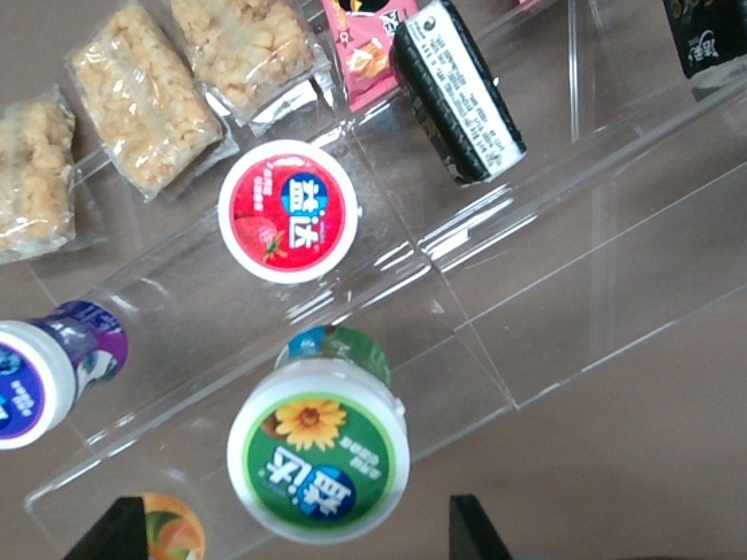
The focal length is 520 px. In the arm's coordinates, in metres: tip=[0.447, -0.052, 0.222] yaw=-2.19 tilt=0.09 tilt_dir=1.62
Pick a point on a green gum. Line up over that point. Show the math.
Green gum: at (319, 450)
Where the gripper would land: (303, 498)
Error right in the image ≈ 0.005 m
Error up in the image ≈ 0.016 m
Image right, in the arm's axes = (cos(yaw), sin(yaw)) = (cos(-2.19), sin(-2.19)) = (-0.580, -0.814)
Image up, in the arm's axes = (-sin(yaw), cos(yaw)) = (0.814, -0.580)
Move = error right · image right + error up · image up = 0.005 · (-0.580, -0.814) + 0.016 · (0.814, -0.580) = (0.010, -0.013) m
Target = tip + move = (0.447, -0.052) + (0.010, -0.013) = (0.457, -0.065) m
Length of the move = √(0.010² + (-0.013)²) = 0.016 m
Already lined up (within 0.02 m)? 0.016 < 0.02, so yes
